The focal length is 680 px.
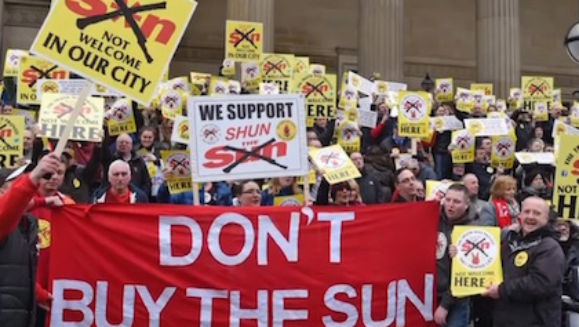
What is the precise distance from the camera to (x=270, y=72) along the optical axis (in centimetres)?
1357

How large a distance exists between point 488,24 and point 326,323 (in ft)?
49.2

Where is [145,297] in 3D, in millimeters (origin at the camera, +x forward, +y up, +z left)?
(5333, -1039, 1116)

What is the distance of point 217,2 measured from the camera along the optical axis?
22212 mm

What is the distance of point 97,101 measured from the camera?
8.51m

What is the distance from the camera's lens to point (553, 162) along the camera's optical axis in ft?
32.4

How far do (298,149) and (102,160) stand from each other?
3.37m

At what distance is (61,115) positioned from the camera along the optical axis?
334 inches

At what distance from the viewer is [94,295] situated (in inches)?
207

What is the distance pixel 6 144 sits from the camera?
849cm

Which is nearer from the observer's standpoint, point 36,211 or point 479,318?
point 36,211

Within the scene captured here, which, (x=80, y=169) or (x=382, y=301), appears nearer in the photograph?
(x=382, y=301)

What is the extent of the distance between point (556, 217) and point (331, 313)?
8.02 feet

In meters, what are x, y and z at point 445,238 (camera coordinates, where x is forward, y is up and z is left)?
(5.65, -0.63, -1.32)

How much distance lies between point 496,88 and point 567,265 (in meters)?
13.4

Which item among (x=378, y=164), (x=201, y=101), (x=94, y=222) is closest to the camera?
(x=94, y=222)

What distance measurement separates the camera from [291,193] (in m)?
8.69

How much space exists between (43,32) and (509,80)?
50.7ft

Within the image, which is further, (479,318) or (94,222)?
(479,318)

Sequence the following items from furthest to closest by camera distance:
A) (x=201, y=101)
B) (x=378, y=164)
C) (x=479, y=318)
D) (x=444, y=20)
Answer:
1. (x=444, y=20)
2. (x=378, y=164)
3. (x=479, y=318)
4. (x=201, y=101)

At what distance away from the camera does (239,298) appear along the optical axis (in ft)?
17.8

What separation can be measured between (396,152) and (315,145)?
1.57 m

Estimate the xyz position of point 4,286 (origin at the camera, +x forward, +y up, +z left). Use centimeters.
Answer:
(429, -76, 176)
